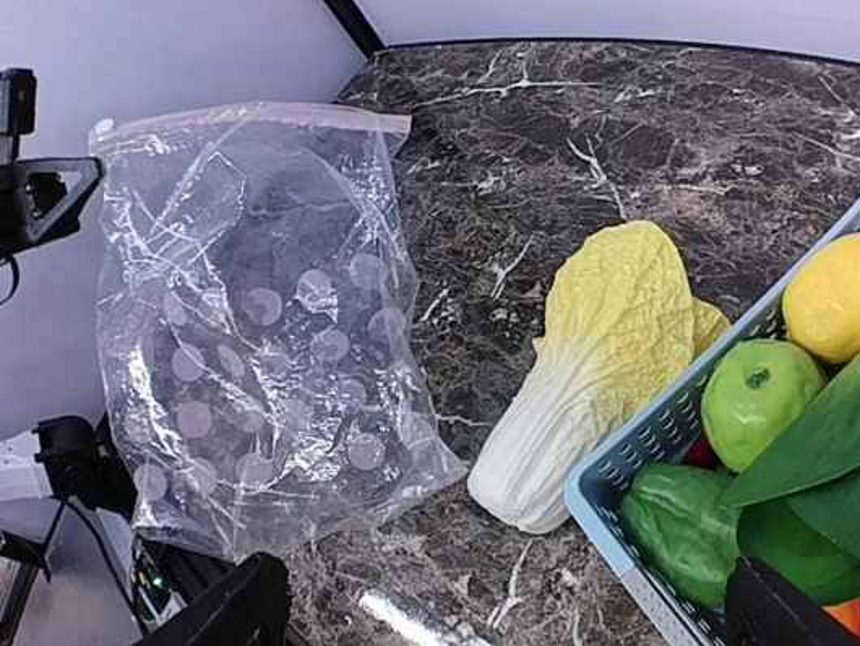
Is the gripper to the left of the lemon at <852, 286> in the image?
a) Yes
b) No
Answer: a
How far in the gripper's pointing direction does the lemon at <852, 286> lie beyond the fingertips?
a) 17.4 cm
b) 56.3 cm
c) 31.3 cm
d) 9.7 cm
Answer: a
